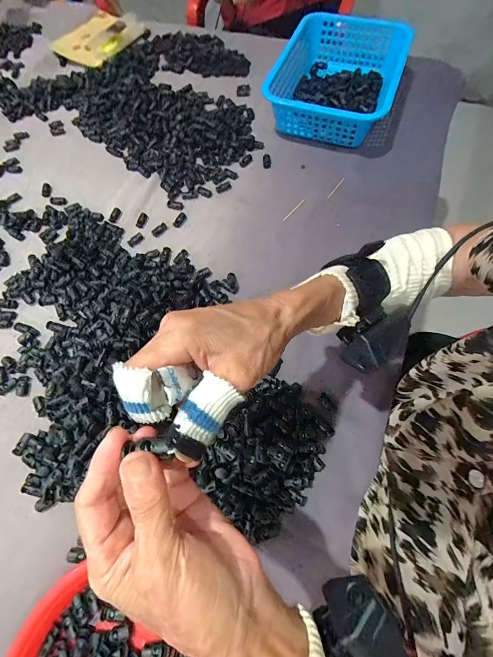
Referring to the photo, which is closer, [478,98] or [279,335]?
[279,335]

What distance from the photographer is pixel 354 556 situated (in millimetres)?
333

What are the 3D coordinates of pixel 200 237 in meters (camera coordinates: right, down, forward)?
(-0.077, -0.152, 0.523)

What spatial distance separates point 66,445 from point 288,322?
31.4 cm

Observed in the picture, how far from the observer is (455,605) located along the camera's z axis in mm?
249

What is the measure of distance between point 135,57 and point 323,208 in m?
0.60

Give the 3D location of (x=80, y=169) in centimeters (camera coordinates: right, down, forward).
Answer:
(-32.1, -30.7, 60.0)

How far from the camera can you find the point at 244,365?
0.18m

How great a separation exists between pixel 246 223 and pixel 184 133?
0.24 m

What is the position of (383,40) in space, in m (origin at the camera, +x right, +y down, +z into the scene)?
(0.278, -0.583, 0.633)

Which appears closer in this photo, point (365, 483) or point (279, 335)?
point (279, 335)

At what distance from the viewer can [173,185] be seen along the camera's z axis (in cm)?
56.8

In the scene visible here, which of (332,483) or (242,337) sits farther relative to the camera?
(332,483)

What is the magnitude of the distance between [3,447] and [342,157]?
71.4 cm

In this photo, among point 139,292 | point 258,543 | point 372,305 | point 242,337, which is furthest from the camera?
point 139,292

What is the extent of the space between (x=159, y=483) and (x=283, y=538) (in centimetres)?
25.7

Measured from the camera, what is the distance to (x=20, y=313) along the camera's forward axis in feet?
1.57

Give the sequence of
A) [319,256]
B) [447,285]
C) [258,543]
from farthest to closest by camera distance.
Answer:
[319,256]
[258,543]
[447,285]

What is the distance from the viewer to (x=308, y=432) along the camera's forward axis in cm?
38.0

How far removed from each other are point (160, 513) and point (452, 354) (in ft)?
0.97

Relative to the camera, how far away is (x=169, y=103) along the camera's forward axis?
62.0 centimetres

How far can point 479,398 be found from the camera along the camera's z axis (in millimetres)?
249

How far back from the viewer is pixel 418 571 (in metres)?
0.29
